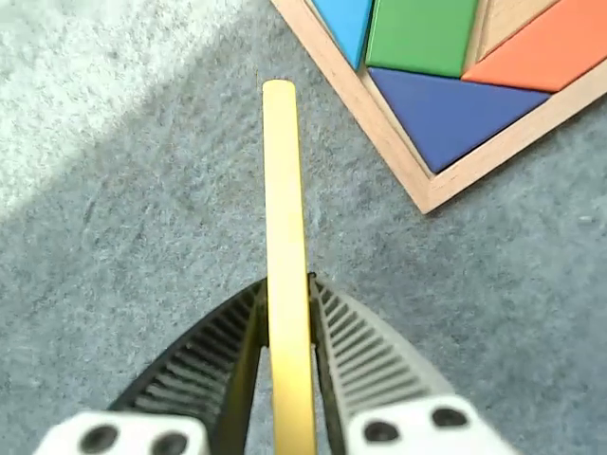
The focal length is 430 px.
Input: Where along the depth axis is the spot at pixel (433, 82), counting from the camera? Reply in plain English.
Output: The distance from the camera to the spot at pixel (433, 82) is 0.159 m.
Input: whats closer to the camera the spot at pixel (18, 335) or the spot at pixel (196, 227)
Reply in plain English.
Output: Of the spot at pixel (18, 335) and the spot at pixel (196, 227), the camera is closer to the spot at pixel (196, 227).
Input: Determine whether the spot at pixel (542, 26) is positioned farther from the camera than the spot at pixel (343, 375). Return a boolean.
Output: true
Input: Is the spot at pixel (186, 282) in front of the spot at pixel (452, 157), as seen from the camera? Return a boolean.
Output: false
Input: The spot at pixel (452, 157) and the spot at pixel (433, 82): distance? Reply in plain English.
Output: Between the spot at pixel (452, 157) and the spot at pixel (433, 82), the distance is 0.029 m.
